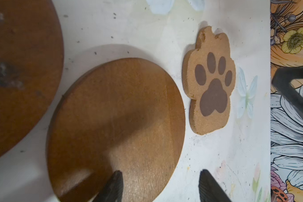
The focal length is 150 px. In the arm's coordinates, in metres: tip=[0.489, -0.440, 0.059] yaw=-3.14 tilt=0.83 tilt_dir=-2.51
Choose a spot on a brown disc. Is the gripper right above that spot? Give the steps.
Brown disc: pixel (115, 127)
Where the gripper would land: (137, 166)
Error right in the picture ≈ -0.018 m
Error up in the picture ≈ 0.030 m
Picture right, in the arm's axes = (cos(yaw), sin(yaw)) = (cos(-3.14), sin(-3.14)) = (-1.000, -0.002)
Picture up, in the arm's axes = (-sin(yaw), cos(yaw)) = (0.002, -1.000)
Move = error right × picture right + error up × picture up = -0.018 × (-1.000, -0.002) + 0.030 × (0.002, -1.000) = (0.018, -0.030) m
New position = tip + move = (0.489, -0.440) + (0.018, -0.030) = (0.507, -0.470) m
Distance to move = √(0.018² + (-0.030)²) = 0.035 m
Lined up (within 0.02 m)? 0.035 ≥ 0.02, so no
